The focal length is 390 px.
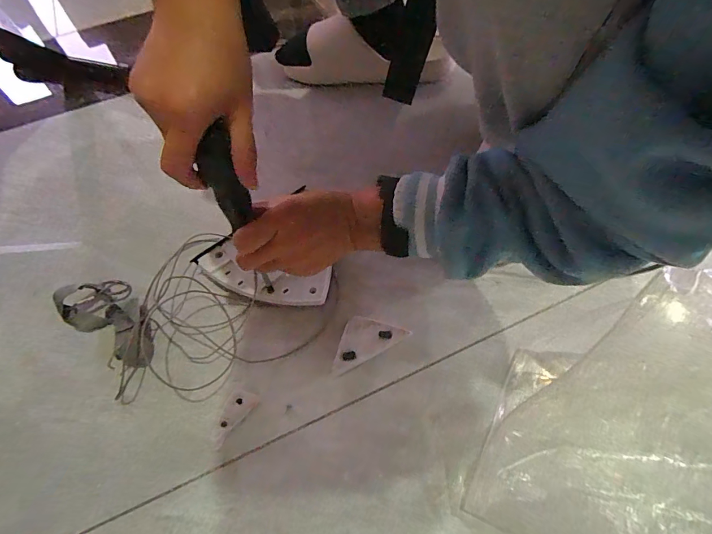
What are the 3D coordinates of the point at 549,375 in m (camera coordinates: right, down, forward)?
(0.191, 0.107, 0.383)

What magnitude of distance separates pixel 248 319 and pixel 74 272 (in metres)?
0.24

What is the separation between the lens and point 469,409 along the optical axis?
0.38m

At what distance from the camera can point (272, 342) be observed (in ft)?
1.36

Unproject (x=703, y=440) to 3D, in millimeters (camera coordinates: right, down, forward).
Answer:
(292, 146, 327)

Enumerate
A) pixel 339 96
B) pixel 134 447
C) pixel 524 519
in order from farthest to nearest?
pixel 339 96, pixel 134 447, pixel 524 519

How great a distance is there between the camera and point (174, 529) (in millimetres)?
340

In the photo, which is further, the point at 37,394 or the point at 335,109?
the point at 335,109

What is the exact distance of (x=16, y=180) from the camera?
56.8 cm

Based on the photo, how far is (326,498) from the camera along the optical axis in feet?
1.14

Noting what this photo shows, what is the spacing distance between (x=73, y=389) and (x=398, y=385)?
338 mm

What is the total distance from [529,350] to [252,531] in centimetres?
30.8

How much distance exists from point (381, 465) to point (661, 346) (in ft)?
0.99

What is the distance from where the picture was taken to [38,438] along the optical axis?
1.256 ft

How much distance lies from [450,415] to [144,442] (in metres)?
0.30

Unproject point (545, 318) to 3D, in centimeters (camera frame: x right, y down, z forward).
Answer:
(20.3, 5.5, 41.6)

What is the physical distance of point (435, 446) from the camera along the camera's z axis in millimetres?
362

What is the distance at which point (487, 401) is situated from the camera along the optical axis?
0.38 meters

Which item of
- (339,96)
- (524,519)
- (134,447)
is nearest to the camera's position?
(524,519)

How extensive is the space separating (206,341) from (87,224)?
262 mm

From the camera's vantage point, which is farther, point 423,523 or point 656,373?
point 656,373

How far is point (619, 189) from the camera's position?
20.0 centimetres

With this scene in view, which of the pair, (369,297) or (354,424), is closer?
(354,424)
